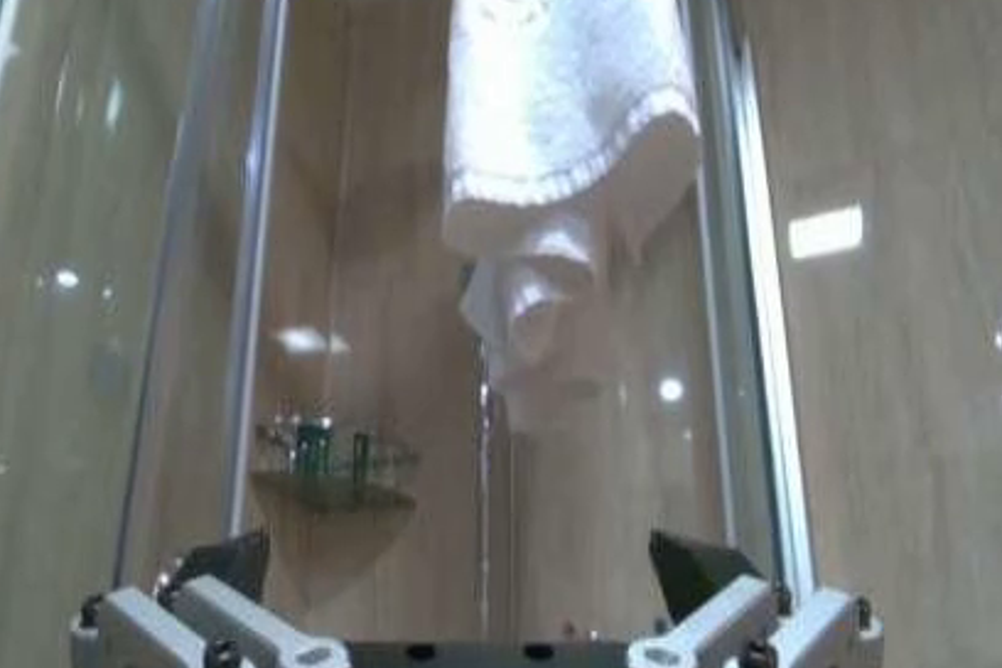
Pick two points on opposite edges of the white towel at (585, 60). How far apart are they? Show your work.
Physical span ≈ 18.6 cm
Opposite edges: (450, 56), (686, 63)
Span in the image = √((686 - 450)² + (63 - 56)²) = 236 px
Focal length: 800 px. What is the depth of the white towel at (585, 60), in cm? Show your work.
Depth = focal length · physical span / span in the image = 800 · 18.6 / 236 = 63.1 cm
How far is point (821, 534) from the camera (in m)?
1.158
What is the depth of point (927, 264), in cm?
120.0
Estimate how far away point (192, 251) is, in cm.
72.2
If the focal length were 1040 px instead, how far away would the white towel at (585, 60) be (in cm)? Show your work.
Depth = focal length · physical span / span in the image = 1040 · 18.6 / 236 = 82.0 cm
